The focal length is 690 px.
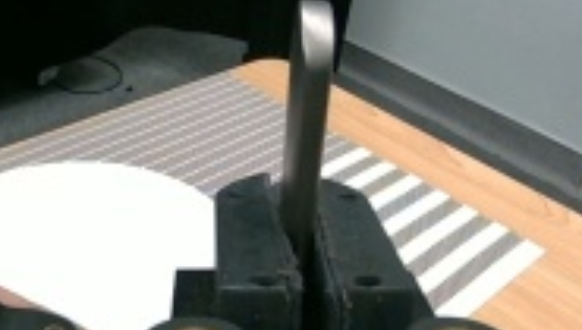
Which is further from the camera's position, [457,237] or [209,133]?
[209,133]

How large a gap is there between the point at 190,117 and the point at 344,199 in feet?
1.436

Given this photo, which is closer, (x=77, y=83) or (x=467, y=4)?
(x=467, y=4)

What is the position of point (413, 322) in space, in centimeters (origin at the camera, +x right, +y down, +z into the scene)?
(1.4, 1.8, 7.9)

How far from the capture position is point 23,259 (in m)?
0.378

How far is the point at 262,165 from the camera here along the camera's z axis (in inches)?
19.26

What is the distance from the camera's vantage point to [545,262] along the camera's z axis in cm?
43.3

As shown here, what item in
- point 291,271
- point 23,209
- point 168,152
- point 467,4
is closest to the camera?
point 291,271

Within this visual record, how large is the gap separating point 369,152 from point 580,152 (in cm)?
121.5

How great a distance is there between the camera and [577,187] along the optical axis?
159.0 centimetres

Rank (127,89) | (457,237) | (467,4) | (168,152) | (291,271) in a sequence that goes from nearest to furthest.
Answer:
(291,271) → (457,237) → (168,152) → (467,4) → (127,89)

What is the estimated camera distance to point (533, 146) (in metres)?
1.645

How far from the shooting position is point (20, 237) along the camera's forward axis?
39.1 cm

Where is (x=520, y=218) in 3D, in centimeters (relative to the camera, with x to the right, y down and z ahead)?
(15.1, 3.6, 46.9)

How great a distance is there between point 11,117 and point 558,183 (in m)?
1.297

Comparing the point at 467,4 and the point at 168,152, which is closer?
the point at 168,152

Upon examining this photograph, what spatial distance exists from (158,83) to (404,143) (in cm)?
138.8

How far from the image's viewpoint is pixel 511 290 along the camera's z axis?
408 millimetres

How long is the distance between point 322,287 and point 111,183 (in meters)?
0.363

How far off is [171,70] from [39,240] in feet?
5.068

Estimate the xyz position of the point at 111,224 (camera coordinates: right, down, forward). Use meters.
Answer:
(-0.110, 0.037, 0.408)

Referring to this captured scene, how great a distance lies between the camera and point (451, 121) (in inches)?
69.47

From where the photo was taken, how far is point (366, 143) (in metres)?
0.527
